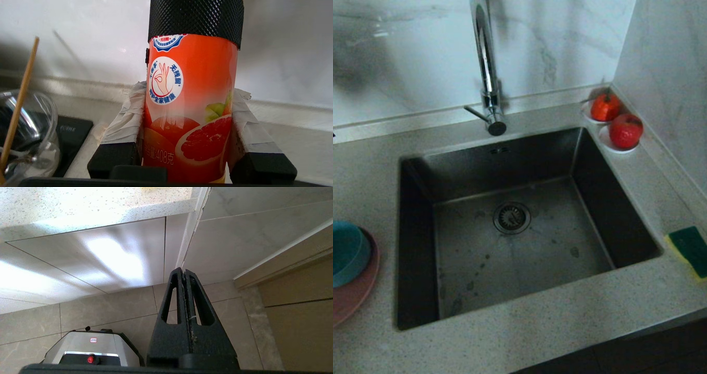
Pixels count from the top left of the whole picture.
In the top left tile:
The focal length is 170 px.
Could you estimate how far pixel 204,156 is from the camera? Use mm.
92mm, roughly.
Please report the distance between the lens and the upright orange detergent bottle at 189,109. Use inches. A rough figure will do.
3in.
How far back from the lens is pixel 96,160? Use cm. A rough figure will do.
The camera is 8cm from pixel 96,160.
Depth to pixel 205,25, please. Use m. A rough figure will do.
Around 0.08m.
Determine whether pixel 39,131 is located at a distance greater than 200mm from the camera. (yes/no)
yes
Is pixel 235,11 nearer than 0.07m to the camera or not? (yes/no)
no
